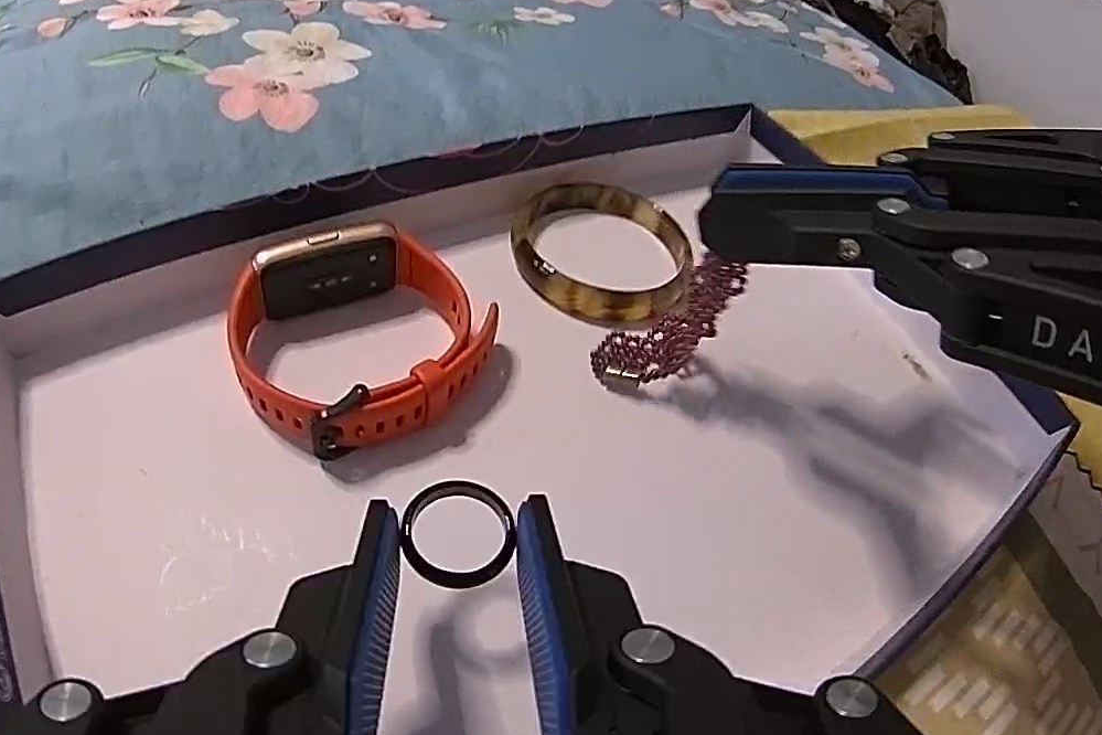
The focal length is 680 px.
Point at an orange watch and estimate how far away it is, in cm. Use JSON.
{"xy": [345, 265], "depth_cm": 19.1}
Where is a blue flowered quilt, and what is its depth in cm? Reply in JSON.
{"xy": [204, 6], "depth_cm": 49.3}
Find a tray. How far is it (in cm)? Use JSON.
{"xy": [792, 503], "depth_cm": 16.8}
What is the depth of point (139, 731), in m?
0.067
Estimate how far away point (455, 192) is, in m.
0.220
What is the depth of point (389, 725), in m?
0.127
